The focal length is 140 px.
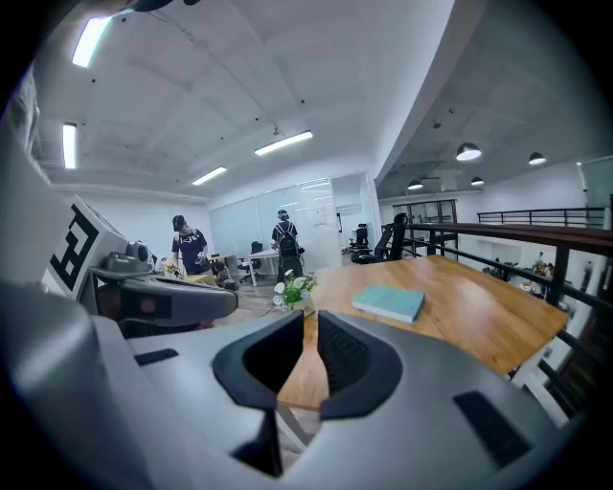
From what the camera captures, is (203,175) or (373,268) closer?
(373,268)

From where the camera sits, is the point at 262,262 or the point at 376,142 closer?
the point at 376,142

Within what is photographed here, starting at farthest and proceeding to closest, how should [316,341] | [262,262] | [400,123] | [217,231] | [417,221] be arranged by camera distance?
1. [417,221]
2. [217,231]
3. [262,262]
4. [400,123]
5. [316,341]

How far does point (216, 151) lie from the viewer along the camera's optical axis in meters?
3.202

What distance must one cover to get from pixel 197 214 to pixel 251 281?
10.237 ft

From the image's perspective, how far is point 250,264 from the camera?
3.330 meters

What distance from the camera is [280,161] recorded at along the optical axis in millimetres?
3756

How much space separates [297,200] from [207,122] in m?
2.887

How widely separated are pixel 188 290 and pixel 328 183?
12.756ft

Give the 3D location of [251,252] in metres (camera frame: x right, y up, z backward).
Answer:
(-1.790, -0.342, -4.150)

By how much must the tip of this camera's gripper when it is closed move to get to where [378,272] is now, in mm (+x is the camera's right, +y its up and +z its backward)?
(443, -149, -757)

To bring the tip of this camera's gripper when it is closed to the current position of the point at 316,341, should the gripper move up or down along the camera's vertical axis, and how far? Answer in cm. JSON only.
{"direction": "down", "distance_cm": 25.1}

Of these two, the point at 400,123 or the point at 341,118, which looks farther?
the point at 341,118

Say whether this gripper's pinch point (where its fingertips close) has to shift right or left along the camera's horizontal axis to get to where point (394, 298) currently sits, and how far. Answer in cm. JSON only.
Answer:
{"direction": "right", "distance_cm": 32.3}

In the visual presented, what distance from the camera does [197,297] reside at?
0.312 feet

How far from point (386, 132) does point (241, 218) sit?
423.3cm

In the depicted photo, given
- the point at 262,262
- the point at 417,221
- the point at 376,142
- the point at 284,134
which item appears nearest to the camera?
the point at 376,142

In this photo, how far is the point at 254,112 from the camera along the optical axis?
2.288 metres

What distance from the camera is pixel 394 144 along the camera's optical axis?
1687 mm

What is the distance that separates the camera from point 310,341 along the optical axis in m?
0.386

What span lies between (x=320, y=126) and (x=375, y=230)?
112.09 inches

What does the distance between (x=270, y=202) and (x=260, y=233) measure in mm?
942

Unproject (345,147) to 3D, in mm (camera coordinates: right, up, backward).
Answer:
(885, 2392, -3274)

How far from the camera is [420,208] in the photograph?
501.5 cm

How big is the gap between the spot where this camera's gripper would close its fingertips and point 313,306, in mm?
502

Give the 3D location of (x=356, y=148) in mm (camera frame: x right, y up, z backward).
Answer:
(1170, 2348, -3215)

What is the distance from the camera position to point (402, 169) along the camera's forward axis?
4511 millimetres
